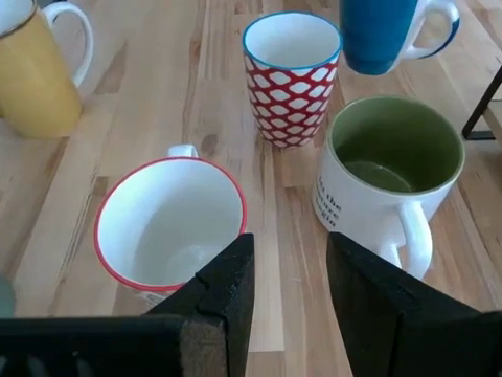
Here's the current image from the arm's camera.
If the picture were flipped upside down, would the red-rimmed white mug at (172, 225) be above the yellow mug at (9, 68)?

yes

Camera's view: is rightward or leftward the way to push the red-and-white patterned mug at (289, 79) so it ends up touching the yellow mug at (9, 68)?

leftward

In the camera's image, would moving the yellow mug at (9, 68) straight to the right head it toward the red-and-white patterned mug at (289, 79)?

yes

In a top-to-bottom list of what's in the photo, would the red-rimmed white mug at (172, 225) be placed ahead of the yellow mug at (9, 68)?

no

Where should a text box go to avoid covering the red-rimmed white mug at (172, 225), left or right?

right

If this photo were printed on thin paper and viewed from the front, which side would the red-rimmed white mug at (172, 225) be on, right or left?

left

